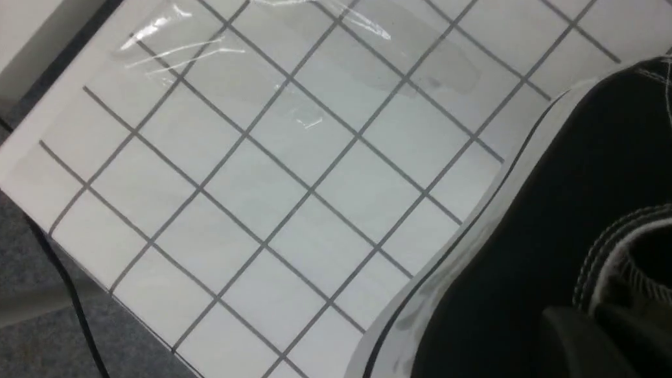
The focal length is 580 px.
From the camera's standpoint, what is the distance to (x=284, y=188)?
0.331 metres

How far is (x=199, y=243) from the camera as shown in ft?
1.101

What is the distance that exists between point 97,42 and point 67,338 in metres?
0.915

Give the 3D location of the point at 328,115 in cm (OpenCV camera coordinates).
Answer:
(-0.4, -4.1, 33.0)

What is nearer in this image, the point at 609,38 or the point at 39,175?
the point at 609,38

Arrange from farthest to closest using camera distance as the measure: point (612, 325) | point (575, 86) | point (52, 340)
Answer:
point (52, 340) → point (575, 86) → point (612, 325)

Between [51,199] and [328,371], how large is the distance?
7.41 inches

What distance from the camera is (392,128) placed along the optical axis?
0.325 meters

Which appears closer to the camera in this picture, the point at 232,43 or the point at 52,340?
the point at 232,43

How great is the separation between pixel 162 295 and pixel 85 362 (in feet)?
2.913

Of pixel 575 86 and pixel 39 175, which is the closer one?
pixel 575 86

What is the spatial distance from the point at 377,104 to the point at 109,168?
0.158 meters

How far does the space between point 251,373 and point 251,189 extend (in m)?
0.103

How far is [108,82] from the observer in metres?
0.346

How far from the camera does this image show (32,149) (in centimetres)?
35.0

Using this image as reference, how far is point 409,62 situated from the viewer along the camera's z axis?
0.325m

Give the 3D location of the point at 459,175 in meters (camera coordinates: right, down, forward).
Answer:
(0.068, -0.007, 0.319)

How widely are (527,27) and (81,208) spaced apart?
271 mm

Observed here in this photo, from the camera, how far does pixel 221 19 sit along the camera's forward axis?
1.114ft

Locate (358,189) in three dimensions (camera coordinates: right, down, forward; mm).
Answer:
(12, 0, 326)

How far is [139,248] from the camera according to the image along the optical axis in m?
0.340

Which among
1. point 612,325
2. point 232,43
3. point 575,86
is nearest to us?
point 612,325

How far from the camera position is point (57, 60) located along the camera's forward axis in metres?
0.363
